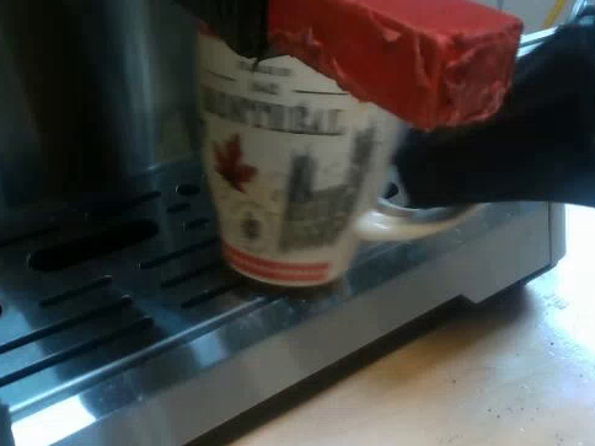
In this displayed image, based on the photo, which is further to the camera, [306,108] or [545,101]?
[306,108]

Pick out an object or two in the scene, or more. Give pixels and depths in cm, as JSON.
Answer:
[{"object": "espresso machine", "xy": [33, 91], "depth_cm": 31.8}, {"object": "pale wooden table", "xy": [464, 435], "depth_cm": 30.3}]

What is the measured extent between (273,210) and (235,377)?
0.209 ft

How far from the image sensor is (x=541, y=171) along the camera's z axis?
21.2 cm

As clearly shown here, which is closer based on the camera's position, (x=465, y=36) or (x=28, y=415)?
(x=465, y=36)

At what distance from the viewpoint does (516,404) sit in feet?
1.04

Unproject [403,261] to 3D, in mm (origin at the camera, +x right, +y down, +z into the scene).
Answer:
(45, 16, 315)

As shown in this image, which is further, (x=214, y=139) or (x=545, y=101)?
(x=214, y=139)

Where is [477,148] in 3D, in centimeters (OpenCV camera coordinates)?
(5.4, -2.2, 22.5)

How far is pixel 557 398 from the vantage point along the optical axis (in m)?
0.32

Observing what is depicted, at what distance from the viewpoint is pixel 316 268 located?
10.90 inches

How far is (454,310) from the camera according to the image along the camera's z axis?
0.37 metres

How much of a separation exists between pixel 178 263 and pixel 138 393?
70mm

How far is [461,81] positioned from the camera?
0.409ft

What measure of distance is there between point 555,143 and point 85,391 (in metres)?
0.16

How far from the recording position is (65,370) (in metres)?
0.25

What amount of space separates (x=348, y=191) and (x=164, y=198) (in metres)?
0.12

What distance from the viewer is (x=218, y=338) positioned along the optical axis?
0.27 metres
